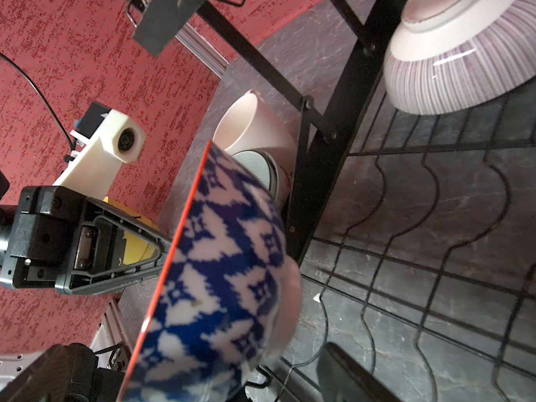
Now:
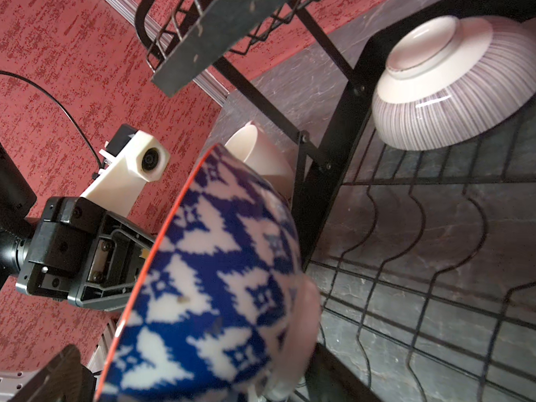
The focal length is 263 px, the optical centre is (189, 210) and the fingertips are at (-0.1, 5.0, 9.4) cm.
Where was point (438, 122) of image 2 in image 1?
[459, 81]
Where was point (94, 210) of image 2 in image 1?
[74, 198]
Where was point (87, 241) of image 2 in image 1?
[69, 229]
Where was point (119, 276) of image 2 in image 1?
[105, 261]
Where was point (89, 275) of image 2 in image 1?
[76, 263]
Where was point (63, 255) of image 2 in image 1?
[46, 246]
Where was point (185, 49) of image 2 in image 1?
out of view
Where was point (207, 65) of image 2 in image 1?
[193, 10]
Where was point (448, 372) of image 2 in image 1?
[458, 352]
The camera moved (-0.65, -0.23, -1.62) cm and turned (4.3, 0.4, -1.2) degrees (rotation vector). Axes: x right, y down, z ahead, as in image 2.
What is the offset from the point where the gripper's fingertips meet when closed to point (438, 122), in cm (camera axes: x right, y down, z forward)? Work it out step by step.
In image 1: (459, 81)
Lens distortion: small, but non-square pixels can throw off triangulation
Depth: about 21.5 cm
Right of the camera: about 20.5 cm
Down from the camera: about -6.8 cm
Offset = (right, down, depth) - fingertips = (20.5, -6.8, 21.5) - (-0.1, 5.0, 9.4) = (20.6, -11.8, 12.1) cm
Between the fingers? no
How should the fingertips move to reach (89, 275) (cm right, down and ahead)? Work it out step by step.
In image 1: (76, 263)
Lens distortion: small
Corrected for the turn = (76, 263) rotated by (-4.3, -0.4, 1.2) degrees = (70, 282)
Disparity in x = 70 - 89 = -19 px
Pixels from centre = 70 - 189 = -119 px
Depth = (focal length * move right - pixels from centre * move ahead) / disparity = (263 * (-0.65) - (-119) * (-1.62)) / (-19) = (-170.95 - 192.78) / (-19) = -363.73 / (-19) = 19.1 cm
Right of the camera: about -7.3 cm
Down from the camera: about 4.4 cm
Offset = (right, down, depth) - fingertips = (-7.3, 4.4, 19.1) - (-0.1, 5.0, 9.4) = (-7.2, -0.6, 9.7) cm
Between the fingers? no
